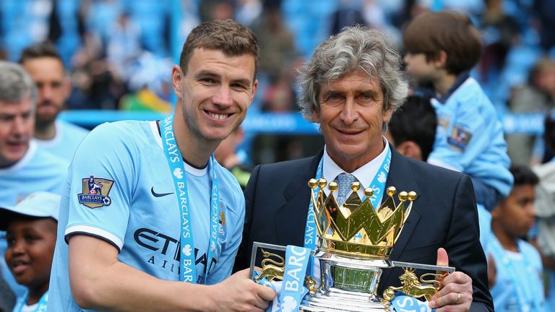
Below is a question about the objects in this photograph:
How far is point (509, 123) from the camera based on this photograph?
31.0 ft

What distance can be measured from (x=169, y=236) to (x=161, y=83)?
8479mm

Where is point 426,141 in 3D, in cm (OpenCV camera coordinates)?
(84, -8, 481)

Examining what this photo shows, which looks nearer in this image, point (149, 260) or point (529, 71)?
point (149, 260)

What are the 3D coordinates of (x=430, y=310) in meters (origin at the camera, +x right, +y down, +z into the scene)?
(0.57, 0.57, 3.14)

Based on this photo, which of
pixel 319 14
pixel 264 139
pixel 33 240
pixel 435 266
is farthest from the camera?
pixel 319 14

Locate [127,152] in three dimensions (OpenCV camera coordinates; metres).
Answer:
(-0.57, -0.02, 3.20)

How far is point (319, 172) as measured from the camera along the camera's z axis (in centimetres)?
379

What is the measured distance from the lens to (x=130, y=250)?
10.5ft

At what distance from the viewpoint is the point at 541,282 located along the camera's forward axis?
648 centimetres

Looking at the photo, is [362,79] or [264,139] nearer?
[362,79]

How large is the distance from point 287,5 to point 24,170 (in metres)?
8.62

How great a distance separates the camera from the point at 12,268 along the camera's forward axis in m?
4.68

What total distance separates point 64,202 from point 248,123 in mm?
6606

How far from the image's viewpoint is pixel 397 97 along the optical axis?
3670mm

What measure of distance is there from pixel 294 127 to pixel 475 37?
15.4 ft

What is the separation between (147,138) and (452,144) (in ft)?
7.15

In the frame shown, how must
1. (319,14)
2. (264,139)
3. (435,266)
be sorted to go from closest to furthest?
1. (435,266)
2. (264,139)
3. (319,14)

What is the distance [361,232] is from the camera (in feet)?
10.2

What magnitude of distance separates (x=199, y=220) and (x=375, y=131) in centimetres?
84

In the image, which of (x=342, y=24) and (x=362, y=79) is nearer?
(x=362, y=79)

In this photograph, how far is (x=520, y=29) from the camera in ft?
40.7

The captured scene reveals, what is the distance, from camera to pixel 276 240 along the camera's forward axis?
3697mm
